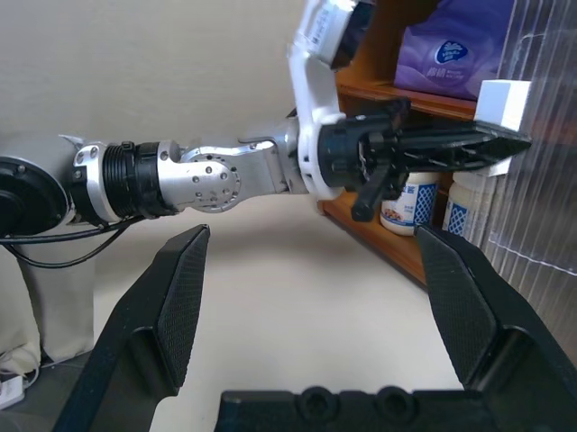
What depth would a depth sensor at the camera report for the surface at (389, 287)?
[A] 66 centimetres
[B] 125 centimetres
[C] 236 centimetres
[D] 35 centimetres
[D] 35 centimetres
Is the surface at (103, 345) in front of the surface at (572, 66), as seen from the camera?
[A] No
[B] Yes
[B] Yes
Would the surface at (528, 103) be more than 50 centimetres from the camera in this shot?
[A] Yes
[B] No
[B] No
How far back is the surface at (318, 190) relative to the surface at (201, 235), as seen by the camera?
[A] 8 centimetres
[B] 15 centimetres
[C] 5 centimetres
[B] 15 centimetres
